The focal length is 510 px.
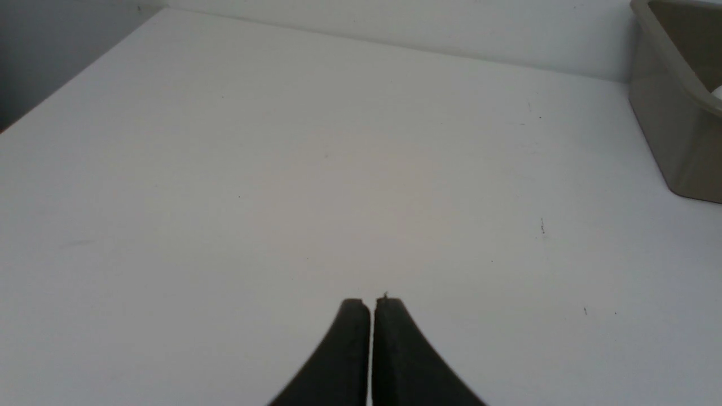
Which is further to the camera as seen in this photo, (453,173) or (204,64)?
(204,64)

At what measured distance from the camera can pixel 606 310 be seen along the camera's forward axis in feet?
1.008

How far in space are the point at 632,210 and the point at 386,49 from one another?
29.6 cm

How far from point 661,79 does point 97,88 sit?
468mm

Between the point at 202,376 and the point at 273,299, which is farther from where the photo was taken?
the point at 273,299

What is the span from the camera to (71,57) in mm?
614

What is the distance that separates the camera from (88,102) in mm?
412

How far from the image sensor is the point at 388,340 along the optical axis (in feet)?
0.305

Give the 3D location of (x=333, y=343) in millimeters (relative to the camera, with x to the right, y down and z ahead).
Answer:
(-6, 24, 92)

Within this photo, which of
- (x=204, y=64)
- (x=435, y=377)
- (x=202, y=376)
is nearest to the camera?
(x=435, y=377)

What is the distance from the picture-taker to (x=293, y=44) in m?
0.533

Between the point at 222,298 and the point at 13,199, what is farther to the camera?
the point at 13,199

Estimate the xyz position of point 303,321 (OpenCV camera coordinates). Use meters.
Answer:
(-0.033, 0.061, 0.277)

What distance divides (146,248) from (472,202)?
220mm

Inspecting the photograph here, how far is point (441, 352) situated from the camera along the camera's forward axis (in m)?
0.273

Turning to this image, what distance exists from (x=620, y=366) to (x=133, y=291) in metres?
0.268

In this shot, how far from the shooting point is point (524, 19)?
20.56 inches

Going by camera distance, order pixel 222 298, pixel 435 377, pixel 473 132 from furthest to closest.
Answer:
pixel 473 132, pixel 222 298, pixel 435 377

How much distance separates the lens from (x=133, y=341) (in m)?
0.258

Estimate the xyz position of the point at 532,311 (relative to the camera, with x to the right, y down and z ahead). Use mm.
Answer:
(99, 60, 300)

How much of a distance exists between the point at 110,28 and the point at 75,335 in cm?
44.5

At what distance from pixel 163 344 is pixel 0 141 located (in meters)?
0.222

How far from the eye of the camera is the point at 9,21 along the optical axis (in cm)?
59.2
